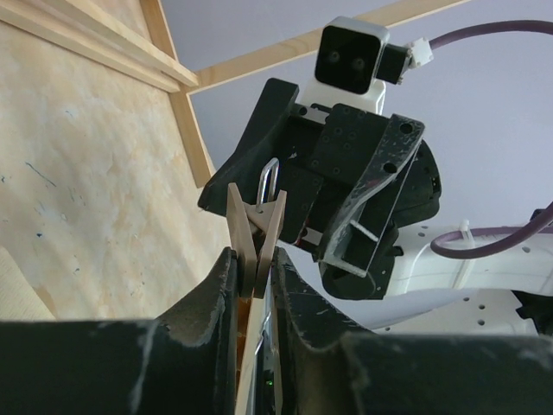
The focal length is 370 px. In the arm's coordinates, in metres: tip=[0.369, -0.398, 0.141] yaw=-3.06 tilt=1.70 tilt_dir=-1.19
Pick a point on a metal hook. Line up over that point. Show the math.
Metal hook: at (270, 166)
Where the gripper would land: (9, 336)
Gap right in the image ≈ 0.010 m
Gap up in the image ≈ 0.099 m
Image right, in the arm's axes = (cos(yaw), sin(yaw)) = (cos(-3.06), sin(-3.06)) = (-0.997, -0.082)
Image up, in the arm's axes = (-sin(yaw), cos(yaw)) = (0.082, -0.997)
Move = gap right × image right + gap up × image up = 0.010 × (-0.997, -0.082) + 0.099 × (0.082, -0.997) = (-0.002, -0.100) m
New position = tip + move = (0.369, -0.398) + (-0.002, -0.100) = (0.367, -0.498) m
Distance to move = √((-0.002)² + (-0.100)²) = 0.100 m
Lined up already (within 0.02 m)? 0.100 ≥ 0.02, so no
